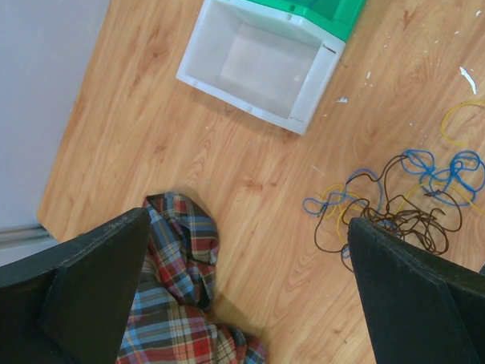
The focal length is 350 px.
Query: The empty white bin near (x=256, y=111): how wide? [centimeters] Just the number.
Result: 11.9
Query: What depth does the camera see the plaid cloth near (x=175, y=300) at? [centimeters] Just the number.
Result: 46.4
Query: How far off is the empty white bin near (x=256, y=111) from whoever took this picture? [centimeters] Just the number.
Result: 40.8
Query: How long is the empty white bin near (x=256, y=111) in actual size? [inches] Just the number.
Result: 7.3
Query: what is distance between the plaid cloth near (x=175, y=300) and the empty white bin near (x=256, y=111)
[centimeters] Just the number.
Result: 27.1
